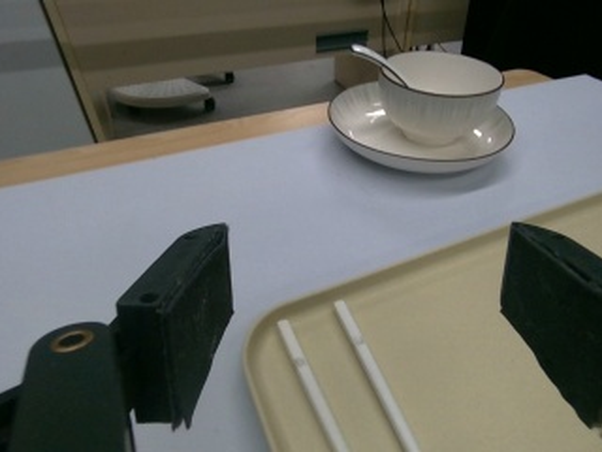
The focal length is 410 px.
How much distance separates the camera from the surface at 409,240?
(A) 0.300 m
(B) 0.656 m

A

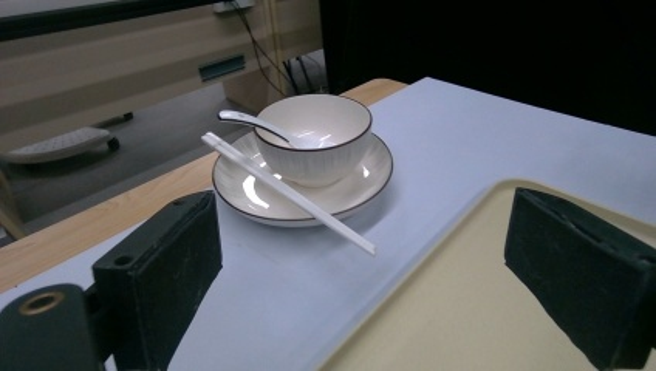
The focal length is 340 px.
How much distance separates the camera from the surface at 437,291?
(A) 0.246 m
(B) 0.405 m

A

